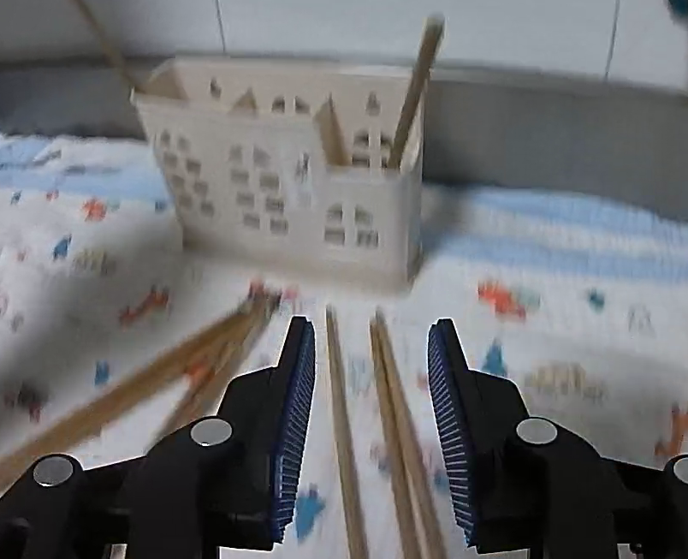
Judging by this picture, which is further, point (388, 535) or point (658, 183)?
point (658, 183)

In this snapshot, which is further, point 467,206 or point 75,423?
point 467,206

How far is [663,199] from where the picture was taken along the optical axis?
15.53 inches

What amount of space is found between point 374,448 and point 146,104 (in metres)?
0.262

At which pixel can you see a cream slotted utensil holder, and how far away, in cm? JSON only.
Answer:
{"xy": [281, 177], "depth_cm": 32.1}

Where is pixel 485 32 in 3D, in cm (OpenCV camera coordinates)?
(11.0, -18.9, 36.5)

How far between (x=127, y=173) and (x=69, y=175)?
8.4 cm

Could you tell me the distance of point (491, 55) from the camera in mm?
377

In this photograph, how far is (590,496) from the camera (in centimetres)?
6.6

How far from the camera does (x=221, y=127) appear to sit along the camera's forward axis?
306mm

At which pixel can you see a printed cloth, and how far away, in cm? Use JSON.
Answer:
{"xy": [624, 390], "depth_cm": 30.1}

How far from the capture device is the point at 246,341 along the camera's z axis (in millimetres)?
357

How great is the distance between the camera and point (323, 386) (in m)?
0.330

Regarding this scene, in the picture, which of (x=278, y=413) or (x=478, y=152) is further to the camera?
(x=478, y=152)

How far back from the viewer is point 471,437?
0.084 meters

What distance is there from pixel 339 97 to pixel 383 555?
0.922 ft

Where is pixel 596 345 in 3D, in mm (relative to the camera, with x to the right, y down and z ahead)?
(169, 49, 328)

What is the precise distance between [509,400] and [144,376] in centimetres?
30.0

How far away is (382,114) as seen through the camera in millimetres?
332
